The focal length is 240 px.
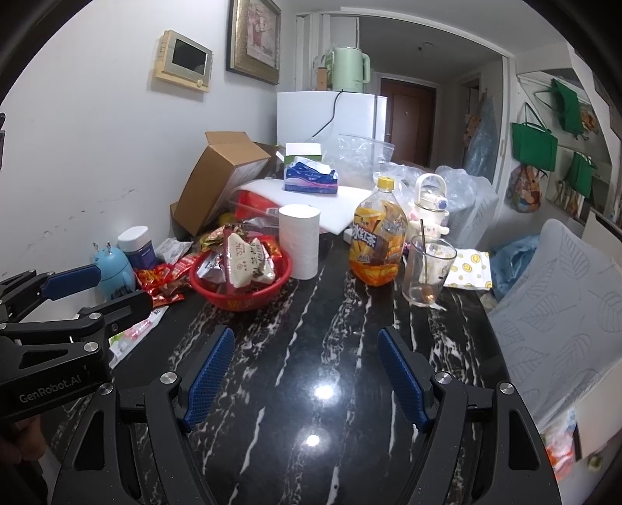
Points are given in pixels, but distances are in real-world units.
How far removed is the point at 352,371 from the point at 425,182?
0.459 m

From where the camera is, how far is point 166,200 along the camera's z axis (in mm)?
543

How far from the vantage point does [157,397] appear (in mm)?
64

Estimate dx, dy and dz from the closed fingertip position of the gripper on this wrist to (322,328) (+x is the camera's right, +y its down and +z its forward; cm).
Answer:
(2.5, 6.1, 23.2)

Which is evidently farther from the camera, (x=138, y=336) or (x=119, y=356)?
(x=138, y=336)

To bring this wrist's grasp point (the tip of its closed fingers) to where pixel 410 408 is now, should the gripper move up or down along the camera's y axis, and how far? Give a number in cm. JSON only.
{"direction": "down", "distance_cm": 1.8}

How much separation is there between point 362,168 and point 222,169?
426 mm

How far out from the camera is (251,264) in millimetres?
318

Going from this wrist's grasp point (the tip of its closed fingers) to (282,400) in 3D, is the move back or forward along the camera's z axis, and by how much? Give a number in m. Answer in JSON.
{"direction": "forward", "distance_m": 0.128}

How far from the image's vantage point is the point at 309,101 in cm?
89.9

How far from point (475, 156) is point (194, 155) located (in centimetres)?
213.8

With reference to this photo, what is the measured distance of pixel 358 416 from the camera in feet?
0.781

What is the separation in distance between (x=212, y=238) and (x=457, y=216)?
2.162 ft

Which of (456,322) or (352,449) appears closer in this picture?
(352,449)

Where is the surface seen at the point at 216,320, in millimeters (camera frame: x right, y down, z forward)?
(-146, 90, 365)

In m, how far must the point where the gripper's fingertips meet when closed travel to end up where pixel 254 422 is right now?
0.187

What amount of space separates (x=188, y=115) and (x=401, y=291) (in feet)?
2.361

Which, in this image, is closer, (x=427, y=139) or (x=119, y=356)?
(x=119, y=356)

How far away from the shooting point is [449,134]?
2516 millimetres

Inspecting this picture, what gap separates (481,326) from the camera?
0.348 meters

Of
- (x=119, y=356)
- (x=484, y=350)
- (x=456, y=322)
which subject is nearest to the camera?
(x=119, y=356)

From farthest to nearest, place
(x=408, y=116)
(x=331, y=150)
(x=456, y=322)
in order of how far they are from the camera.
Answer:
1. (x=408, y=116)
2. (x=331, y=150)
3. (x=456, y=322)

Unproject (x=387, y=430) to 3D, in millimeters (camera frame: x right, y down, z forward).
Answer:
(94, 192, 219)

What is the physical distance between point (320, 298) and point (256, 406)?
221 mm

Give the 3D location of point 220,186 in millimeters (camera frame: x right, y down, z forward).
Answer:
(-197, -181, 504)

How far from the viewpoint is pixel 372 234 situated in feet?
1.305

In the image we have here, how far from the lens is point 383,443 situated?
8.05 inches
